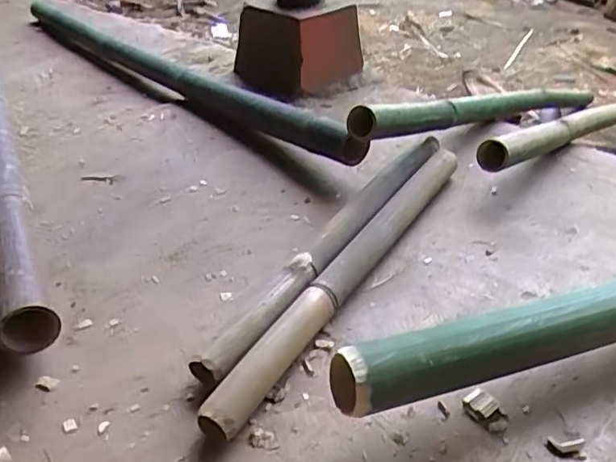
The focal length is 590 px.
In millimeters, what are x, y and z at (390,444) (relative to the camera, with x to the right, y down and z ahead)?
(83, 215, 592)

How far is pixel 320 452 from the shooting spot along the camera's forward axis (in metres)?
0.59

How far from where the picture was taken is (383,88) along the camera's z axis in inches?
45.16

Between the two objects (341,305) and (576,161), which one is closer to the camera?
(341,305)

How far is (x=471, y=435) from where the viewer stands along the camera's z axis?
0.60m

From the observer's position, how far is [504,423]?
24.01 inches

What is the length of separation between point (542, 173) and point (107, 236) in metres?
0.69

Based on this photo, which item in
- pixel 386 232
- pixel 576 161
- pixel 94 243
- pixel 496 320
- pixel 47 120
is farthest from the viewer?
pixel 47 120

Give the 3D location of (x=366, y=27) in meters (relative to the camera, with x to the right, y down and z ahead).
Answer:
(0.163, -0.566, 1.631)

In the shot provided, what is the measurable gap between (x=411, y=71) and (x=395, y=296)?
0.91 metres

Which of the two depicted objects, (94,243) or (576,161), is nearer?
(94,243)

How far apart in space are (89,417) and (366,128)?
48.6 cm

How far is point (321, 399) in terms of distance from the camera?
0.64 meters

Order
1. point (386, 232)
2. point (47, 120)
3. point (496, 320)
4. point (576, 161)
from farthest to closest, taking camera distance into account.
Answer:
point (47, 120) → point (576, 161) → point (386, 232) → point (496, 320)

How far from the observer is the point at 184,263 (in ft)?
2.70

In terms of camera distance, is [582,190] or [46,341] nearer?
[46,341]

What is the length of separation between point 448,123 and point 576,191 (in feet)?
0.73

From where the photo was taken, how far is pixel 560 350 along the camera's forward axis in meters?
0.60

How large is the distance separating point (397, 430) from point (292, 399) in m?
0.12

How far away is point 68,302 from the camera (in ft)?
2.53

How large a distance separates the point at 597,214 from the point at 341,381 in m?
0.53

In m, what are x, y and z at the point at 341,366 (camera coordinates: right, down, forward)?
(0.032, 0.127, 0.553)

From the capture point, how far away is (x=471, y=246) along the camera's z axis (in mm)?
814
